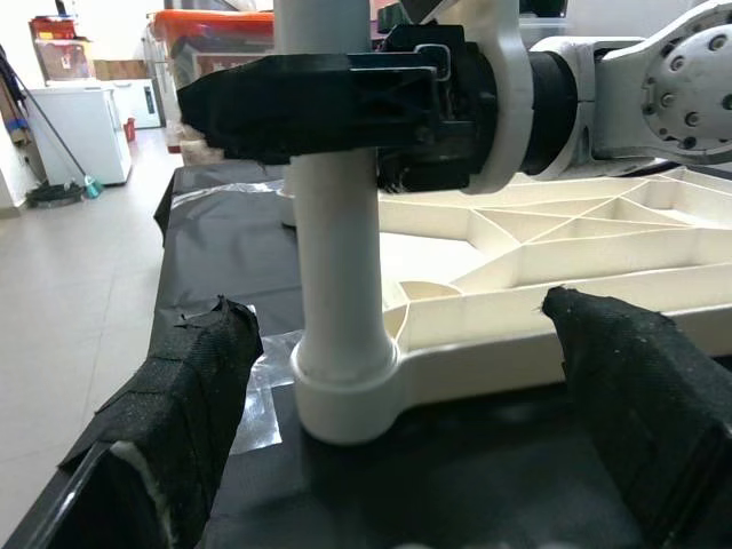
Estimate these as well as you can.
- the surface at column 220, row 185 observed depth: 67.5 cm
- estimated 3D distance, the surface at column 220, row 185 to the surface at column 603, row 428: 66.7 cm
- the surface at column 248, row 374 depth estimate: 9.9 cm
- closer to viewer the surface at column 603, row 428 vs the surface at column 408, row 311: the surface at column 603, row 428
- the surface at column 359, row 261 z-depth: 19.4 cm
